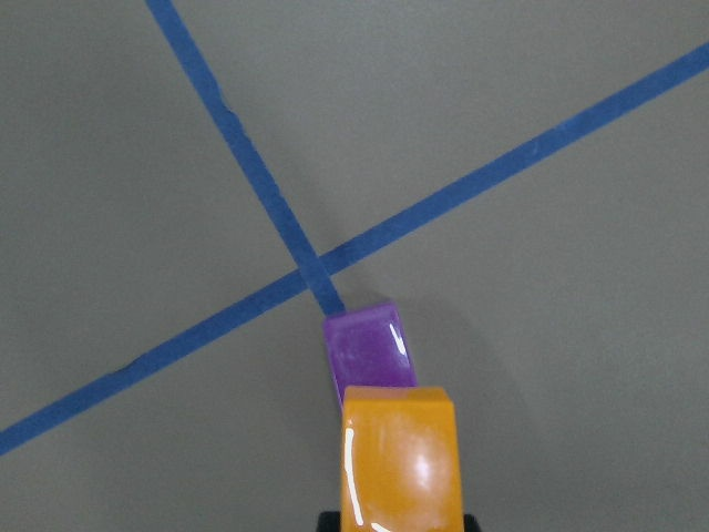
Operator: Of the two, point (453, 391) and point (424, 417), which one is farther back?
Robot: point (453, 391)
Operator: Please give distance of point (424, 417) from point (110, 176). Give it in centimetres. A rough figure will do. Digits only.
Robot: 17
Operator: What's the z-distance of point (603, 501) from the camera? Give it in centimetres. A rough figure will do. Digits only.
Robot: 22
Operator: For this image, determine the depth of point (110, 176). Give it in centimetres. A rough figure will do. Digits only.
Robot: 23
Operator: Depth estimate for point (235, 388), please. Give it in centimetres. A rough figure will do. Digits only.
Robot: 23
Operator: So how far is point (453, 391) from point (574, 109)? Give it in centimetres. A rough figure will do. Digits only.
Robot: 13
